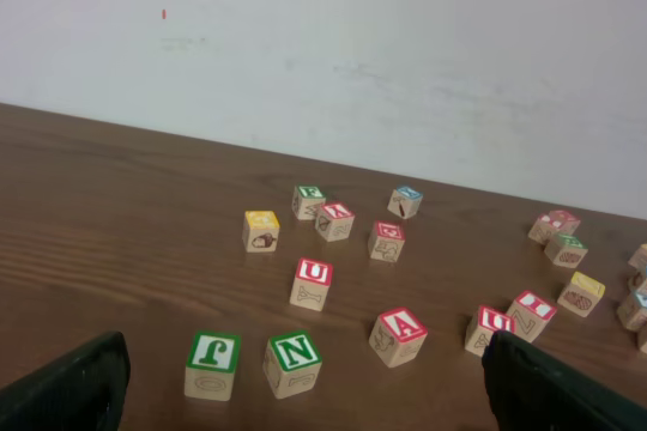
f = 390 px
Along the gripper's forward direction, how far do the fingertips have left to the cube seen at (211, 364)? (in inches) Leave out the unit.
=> 4.1
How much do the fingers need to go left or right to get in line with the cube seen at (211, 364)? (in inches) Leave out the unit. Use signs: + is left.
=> 2.2
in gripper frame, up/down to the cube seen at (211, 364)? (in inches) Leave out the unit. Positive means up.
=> -4.6
